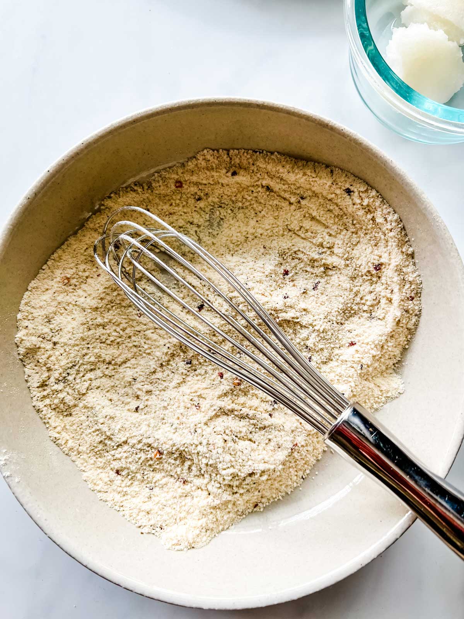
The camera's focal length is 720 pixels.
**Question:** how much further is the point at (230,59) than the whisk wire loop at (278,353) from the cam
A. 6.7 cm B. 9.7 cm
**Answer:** A. 6.7 cm

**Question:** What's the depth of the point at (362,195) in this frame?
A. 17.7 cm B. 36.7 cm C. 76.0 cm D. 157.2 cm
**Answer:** B. 36.7 cm

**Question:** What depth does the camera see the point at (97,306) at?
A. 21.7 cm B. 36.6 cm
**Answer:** B. 36.6 cm

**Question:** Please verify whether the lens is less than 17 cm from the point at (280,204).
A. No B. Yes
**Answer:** A. No

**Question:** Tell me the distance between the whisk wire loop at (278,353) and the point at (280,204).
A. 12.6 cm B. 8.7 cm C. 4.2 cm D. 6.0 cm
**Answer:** B. 8.7 cm

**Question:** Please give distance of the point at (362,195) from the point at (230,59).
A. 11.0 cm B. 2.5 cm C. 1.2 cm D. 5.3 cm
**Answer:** A. 11.0 cm

